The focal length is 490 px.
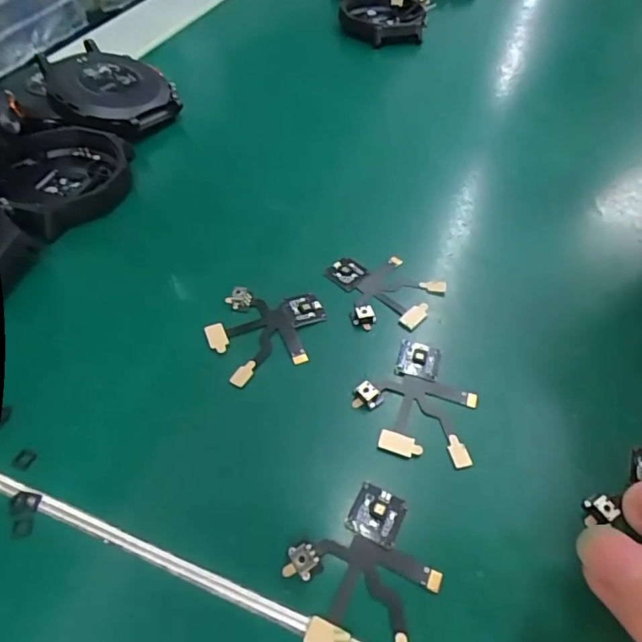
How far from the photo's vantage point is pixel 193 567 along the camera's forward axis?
106 millimetres

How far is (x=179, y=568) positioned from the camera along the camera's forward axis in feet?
0.345

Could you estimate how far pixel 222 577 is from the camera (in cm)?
10.4

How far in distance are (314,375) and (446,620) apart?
0.215ft

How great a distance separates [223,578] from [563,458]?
8.8cm

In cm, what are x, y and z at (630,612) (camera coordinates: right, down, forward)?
(5.3, 5.0, 8.4)

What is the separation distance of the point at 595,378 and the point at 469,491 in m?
0.055

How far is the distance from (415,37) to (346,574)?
27.9cm

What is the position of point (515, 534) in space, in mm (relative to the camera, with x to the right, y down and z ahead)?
(45, 49, 112)

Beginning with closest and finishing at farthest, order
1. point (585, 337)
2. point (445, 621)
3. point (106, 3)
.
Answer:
point (445, 621) < point (585, 337) < point (106, 3)

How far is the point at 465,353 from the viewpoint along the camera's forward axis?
14.6cm

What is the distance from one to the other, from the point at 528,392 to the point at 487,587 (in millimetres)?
54

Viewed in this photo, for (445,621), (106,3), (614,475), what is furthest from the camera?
(106,3)

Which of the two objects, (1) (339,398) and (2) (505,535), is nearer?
(2) (505,535)

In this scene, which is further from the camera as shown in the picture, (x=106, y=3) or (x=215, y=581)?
(x=106, y=3)

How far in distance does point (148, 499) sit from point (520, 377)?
105 mm

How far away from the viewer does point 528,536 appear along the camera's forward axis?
0.112 metres

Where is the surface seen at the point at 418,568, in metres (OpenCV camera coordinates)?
(0.022, 0.055, 0.107)

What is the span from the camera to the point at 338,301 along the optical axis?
0.155m

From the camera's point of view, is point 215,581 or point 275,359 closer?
point 215,581

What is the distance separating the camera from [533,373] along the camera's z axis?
142 mm

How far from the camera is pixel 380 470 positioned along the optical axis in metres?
0.120

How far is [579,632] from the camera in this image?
0.100 metres
